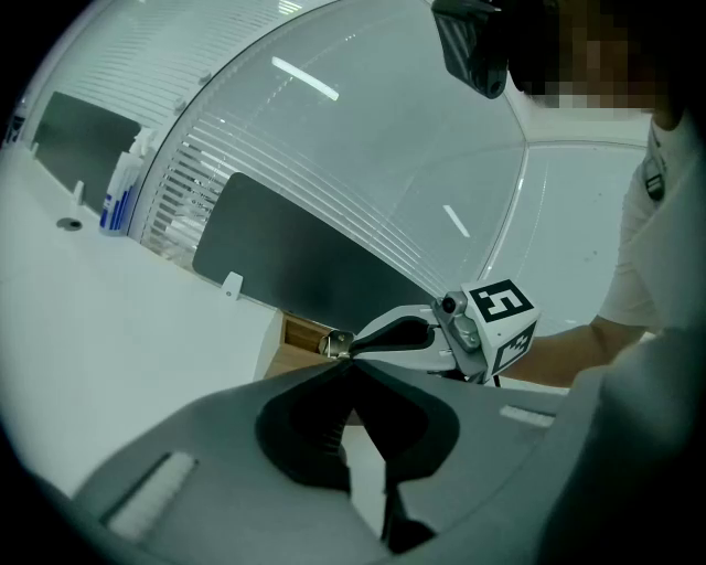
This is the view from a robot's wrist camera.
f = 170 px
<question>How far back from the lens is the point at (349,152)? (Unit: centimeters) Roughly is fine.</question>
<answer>Roughly 44 cm</answer>
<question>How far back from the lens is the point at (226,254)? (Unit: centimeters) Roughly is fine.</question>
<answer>Roughly 33 cm</answer>
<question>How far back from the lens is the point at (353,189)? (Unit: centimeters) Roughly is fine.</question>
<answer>Roughly 48 cm</answer>
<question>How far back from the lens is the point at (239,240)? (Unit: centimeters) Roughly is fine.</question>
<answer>Roughly 34 cm</answer>
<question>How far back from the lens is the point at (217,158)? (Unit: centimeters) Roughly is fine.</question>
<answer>Roughly 29 cm</answer>
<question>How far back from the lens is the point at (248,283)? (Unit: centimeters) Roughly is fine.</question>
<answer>Roughly 37 cm</answer>
